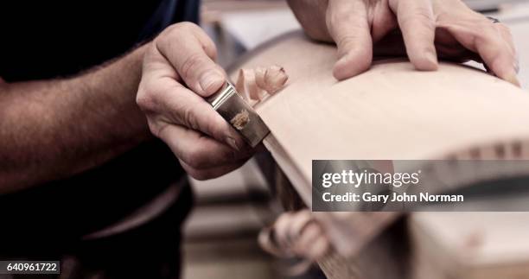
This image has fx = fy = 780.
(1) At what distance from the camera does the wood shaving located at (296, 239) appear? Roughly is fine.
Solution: 54 cm
